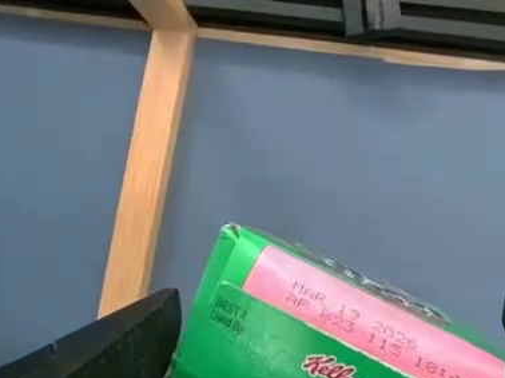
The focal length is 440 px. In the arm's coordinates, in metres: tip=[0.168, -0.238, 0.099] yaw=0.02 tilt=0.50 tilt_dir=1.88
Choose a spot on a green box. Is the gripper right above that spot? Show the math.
Green box: at (319, 358)
Spot straight below the gripper: (353, 311)
Gap right in the image ≈ -0.005 m
Gap up in the image ≈ -0.008 m
Image right, in the arm's axes = (cos(yaw), sin(yaw)) = (cos(0.02), sin(0.02)) = (1.000, 0.020)
Image up, in the arm's axes = (-sin(yaw), cos(yaw)) = (-0.020, 1.000)
Move = gap right * image right + gap up * image up = -0.005 * (1.000, 0.020) + (-0.008) * (-0.020, 1.000) = (-0.005, -0.008) m
Target = tip + move = (0.168, -0.238) + (-0.005, -0.008) = (0.163, -0.246) m
Length of the move = sqrt((-0.005)^2 + (-0.008)^2) = 0.009 m
Lined up (within 0.02 m)? 0.009 < 0.02, so yes
